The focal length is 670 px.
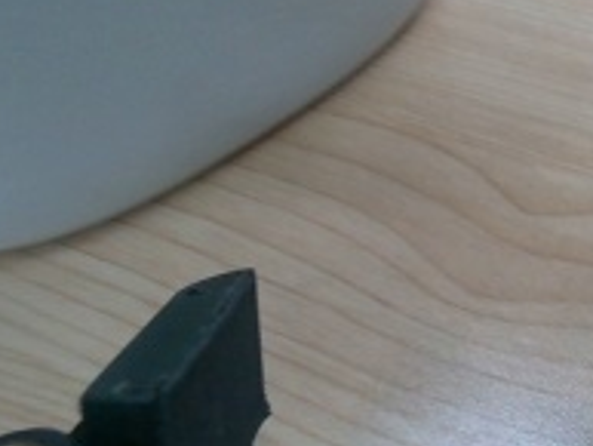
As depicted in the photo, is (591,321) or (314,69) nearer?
(591,321)

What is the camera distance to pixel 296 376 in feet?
0.428

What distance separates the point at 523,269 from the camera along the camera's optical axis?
0.136 metres

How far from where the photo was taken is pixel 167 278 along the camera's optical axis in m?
0.151

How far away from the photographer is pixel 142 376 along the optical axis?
0.237ft

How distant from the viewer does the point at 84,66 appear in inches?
5.40

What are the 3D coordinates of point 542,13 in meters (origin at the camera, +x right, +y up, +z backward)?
(0.070, 0.060, -0.186)

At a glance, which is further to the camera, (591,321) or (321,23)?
(321,23)

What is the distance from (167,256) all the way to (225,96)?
3.8cm

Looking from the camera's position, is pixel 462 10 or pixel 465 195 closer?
pixel 465 195

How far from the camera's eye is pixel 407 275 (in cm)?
14.0

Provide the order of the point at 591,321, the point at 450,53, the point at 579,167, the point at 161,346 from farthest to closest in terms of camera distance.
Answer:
the point at 450,53, the point at 579,167, the point at 591,321, the point at 161,346

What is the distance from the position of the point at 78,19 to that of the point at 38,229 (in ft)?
0.157

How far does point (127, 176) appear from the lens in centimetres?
15.5

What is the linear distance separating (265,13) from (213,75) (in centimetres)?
1.7

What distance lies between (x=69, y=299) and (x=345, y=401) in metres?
0.065

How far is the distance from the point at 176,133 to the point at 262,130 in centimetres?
2.2

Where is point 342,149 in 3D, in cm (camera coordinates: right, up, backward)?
(1.2, 1.8, -16.6)

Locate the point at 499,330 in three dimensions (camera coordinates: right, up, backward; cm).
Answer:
(4.1, -2.1, -12.8)

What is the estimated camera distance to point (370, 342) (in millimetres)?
132

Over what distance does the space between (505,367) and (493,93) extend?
0.253 ft

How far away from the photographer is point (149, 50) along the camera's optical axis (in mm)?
141

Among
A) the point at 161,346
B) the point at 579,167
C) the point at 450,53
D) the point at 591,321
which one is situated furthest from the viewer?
the point at 450,53
